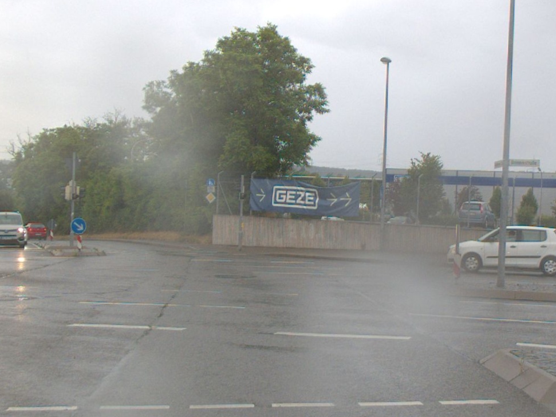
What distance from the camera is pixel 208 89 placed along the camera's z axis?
167 ft

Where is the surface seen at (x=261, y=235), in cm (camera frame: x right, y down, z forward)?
(-78, 124, 4527)

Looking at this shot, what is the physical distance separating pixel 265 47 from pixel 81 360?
135ft

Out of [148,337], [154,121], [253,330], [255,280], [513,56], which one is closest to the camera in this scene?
[148,337]

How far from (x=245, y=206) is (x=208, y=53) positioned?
997 cm

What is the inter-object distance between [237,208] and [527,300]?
3222 cm

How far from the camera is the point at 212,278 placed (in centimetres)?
2322

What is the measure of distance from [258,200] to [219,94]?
1074 centimetres

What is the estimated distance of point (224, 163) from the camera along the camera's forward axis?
49.0 metres

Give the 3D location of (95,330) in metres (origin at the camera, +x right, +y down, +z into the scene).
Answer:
(-2.41, 1.53, 12.29)

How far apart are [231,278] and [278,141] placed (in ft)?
89.8

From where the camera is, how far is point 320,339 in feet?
38.1

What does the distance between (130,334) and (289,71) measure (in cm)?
3839

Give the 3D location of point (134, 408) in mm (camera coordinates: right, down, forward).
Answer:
(-1133, 1500, 7326)

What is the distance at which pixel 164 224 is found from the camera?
2581 inches

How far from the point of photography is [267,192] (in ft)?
148

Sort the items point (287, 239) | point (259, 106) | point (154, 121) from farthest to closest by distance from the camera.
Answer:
point (154, 121) > point (259, 106) > point (287, 239)

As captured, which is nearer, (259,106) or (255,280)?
(255,280)

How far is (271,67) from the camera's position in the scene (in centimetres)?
4900

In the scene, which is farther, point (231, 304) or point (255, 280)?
point (255, 280)

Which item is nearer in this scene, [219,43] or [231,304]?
[231,304]

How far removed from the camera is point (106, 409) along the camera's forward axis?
7.29m

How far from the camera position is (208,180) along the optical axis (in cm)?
4789
